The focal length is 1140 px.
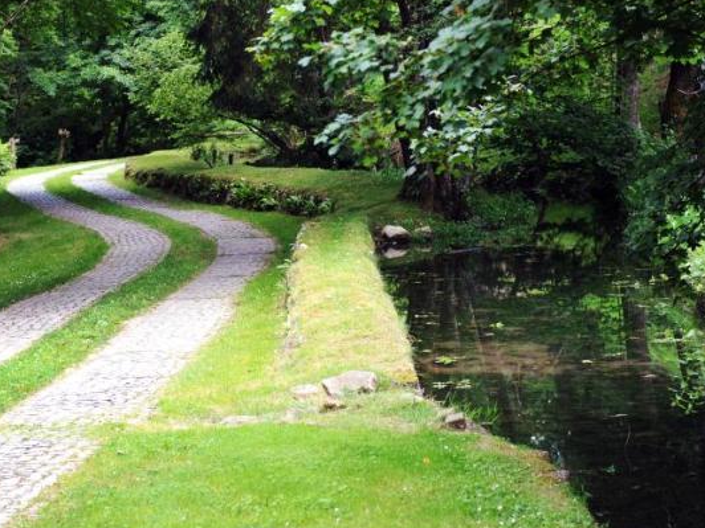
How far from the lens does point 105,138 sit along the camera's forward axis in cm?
6507

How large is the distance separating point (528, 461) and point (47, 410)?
17.9 ft

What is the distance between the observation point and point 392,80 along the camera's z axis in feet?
26.6

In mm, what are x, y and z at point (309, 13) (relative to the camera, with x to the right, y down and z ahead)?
(-330, -1912, 8606)

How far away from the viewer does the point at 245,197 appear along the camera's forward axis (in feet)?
122

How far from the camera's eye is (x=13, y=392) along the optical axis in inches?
527

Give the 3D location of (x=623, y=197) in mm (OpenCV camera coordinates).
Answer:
(7194, -1779, 30401)

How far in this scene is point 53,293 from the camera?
71.8 feet

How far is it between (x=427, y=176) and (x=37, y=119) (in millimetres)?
35690

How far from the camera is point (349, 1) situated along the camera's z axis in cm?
880

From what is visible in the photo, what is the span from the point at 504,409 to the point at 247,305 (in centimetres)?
677

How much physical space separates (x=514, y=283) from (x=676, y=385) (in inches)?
374

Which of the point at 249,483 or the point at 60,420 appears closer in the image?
the point at 249,483

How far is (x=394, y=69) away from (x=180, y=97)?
30800 millimetres

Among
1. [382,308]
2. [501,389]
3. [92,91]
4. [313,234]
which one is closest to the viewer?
[501,389]

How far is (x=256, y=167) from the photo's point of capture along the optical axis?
41969 mm

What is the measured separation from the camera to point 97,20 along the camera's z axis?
96.9ft

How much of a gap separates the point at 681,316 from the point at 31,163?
2035 inches

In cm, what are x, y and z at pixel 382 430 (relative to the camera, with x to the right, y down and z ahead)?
(29, 161, 1115)

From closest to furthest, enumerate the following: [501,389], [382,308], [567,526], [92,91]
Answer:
[567,526], [501,389], [382,308], [92,91]

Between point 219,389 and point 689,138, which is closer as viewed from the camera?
point 689,138

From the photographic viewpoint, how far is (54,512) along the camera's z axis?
29.4 feet

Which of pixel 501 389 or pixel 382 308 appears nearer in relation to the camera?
pixel 501 389
